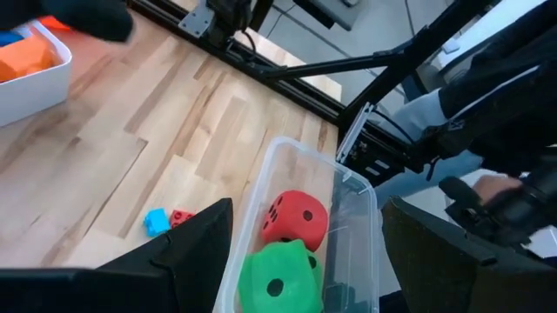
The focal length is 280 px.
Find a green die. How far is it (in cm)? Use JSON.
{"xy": [279, 285], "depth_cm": 29.0}
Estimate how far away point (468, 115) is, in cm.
63.8
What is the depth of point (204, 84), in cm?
57.7
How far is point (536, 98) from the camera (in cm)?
53.8
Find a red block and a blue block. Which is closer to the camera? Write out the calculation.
Red block: at (297, 217), depth: about 43.6 cm
Blue block: at (155, 222), depth: about 37.2 cm
Compare the depths: 37.2 < 43.6
Answer: blue block
